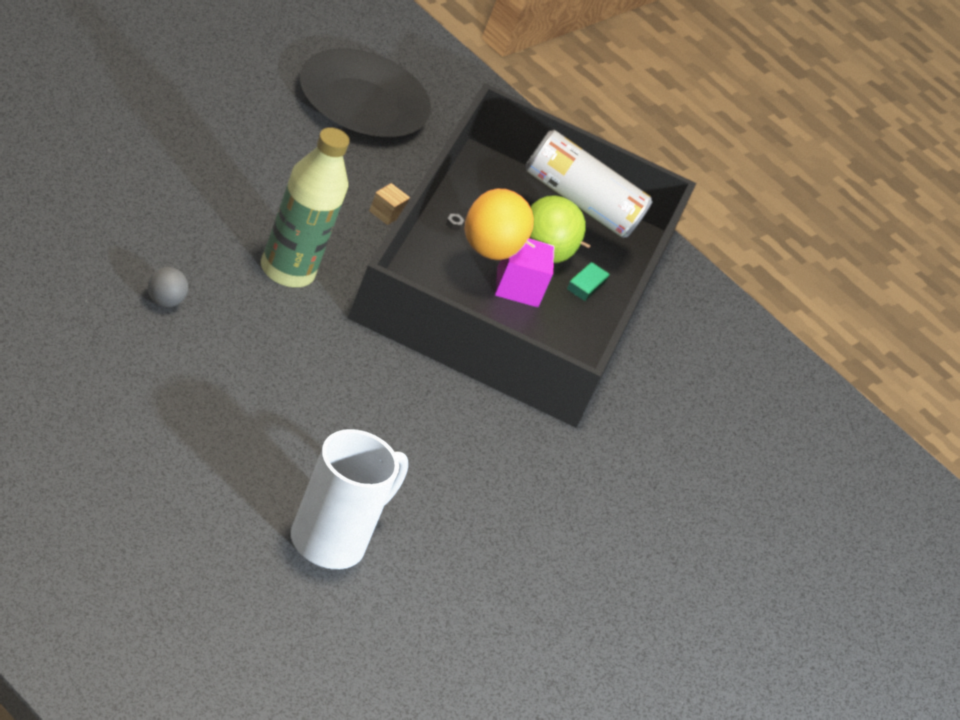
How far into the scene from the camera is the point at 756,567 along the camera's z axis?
9.627 ft

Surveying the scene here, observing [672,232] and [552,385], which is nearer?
[552,385]

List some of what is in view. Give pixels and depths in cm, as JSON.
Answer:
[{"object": "bottle", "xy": [307, 212], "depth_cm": 296.1}, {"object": "plate", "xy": [365, 92], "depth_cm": 330.2}]

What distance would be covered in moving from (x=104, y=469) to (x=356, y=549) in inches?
9.75

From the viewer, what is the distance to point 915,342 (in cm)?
458.9

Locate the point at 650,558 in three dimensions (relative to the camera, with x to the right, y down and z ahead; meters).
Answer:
(0.168, 0.195, 2.896)

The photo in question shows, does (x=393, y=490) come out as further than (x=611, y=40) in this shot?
No

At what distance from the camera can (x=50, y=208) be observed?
2998 millimetres

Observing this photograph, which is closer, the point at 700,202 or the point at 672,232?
the point at 672,232

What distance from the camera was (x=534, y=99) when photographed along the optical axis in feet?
15.573

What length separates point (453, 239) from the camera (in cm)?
316.0

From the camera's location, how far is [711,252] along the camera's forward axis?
15.076 ft

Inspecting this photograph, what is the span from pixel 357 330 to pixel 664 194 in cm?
44.2

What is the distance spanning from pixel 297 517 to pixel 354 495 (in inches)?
3.52

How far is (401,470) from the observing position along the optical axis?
2.769m

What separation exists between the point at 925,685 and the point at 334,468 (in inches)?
24.65

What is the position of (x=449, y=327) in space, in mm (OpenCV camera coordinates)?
(-31, -33, 2981)

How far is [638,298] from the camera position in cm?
306.6
